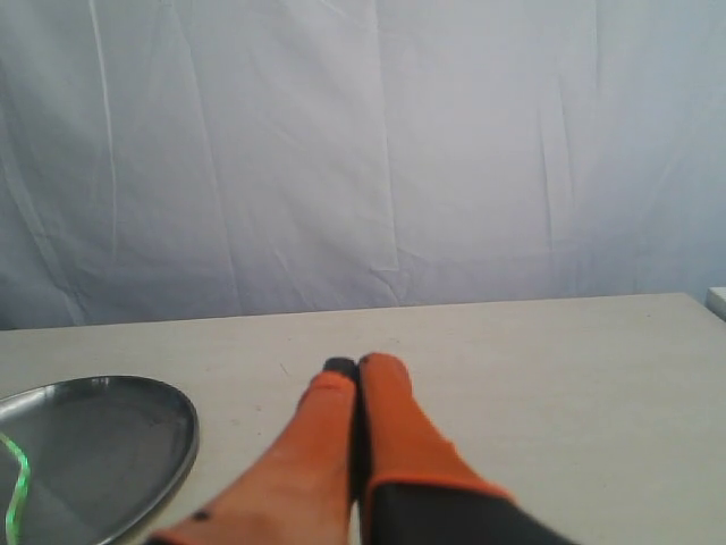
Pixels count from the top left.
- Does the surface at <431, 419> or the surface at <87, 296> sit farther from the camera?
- The surface at <87, 296>
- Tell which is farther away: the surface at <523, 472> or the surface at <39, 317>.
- The surface at <39, 317>
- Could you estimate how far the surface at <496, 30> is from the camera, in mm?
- 698 mm
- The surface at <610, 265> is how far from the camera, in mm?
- 823 mm
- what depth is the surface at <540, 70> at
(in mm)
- 718 mm
